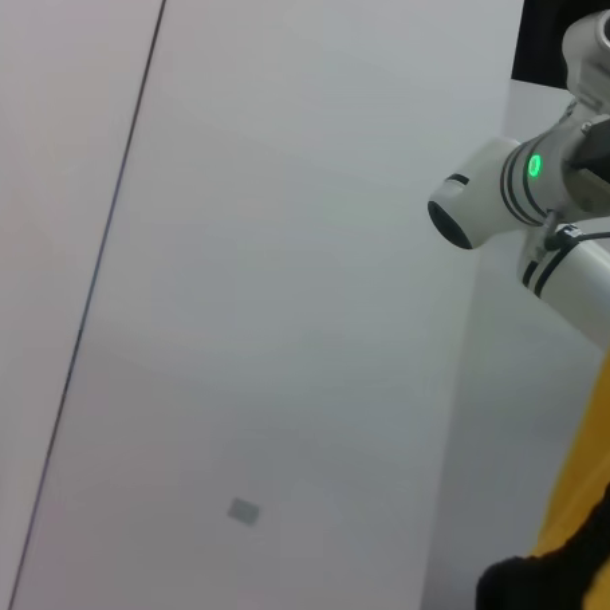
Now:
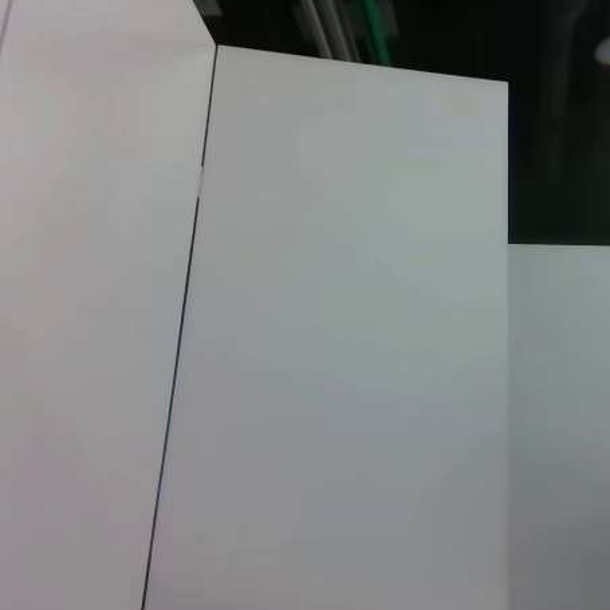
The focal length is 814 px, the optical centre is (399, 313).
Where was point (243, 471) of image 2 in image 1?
[197, 232]
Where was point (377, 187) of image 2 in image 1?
out of view
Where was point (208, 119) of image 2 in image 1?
out of view
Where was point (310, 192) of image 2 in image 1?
out of view
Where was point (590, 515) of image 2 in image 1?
[531, 358]
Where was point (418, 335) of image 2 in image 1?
[405, 123]
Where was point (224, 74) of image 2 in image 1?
out of view
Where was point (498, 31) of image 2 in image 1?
out of view
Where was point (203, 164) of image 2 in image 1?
out of view
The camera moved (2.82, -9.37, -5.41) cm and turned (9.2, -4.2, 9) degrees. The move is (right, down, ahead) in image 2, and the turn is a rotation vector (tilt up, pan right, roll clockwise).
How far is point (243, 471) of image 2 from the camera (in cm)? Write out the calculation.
Same point in image 1: (197, 232)
Lens distortion: small
Without the rotation = (197, 232) rotated by (-9.2, 4.2, -9) degrees = (259, 390)
Parallax in y = 390 - 471 = -81 px
Pixels from centre = 390 - 313 = 77 px
Depth = (focal length * move down - pixels from centre * move ahead) / parallax = (814 * (-9.37) - 77 * (-5.41)) / (-81) = (-7627.18 - (-416.57)) / (-81) = -7210.61 / (-81) = 89.0 cm
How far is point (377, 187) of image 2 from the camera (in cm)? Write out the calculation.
Same point in image 1: out of view, so can't triangulate
Depth ~ 101.4 cm
